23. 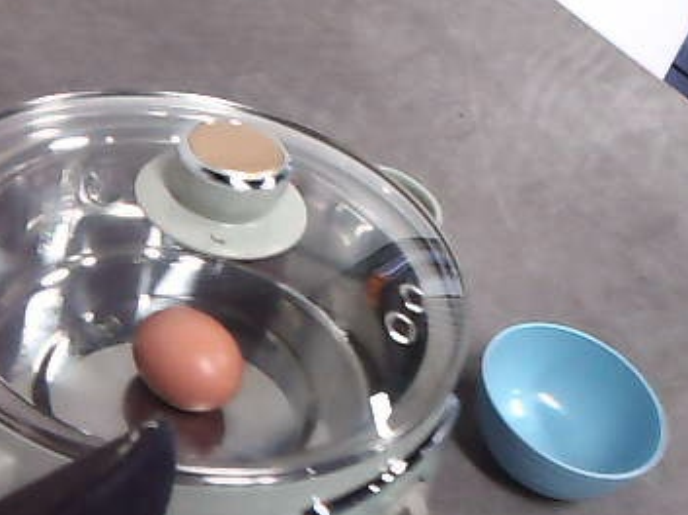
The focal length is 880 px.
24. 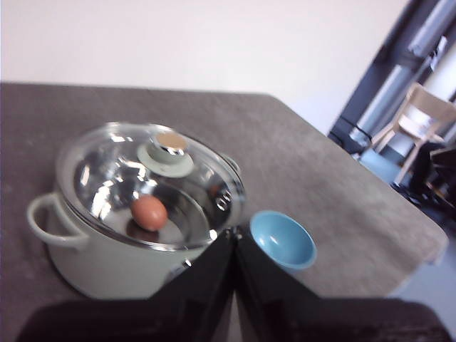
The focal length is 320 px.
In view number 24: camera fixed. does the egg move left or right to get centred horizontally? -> Right
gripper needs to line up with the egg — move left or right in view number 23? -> Left
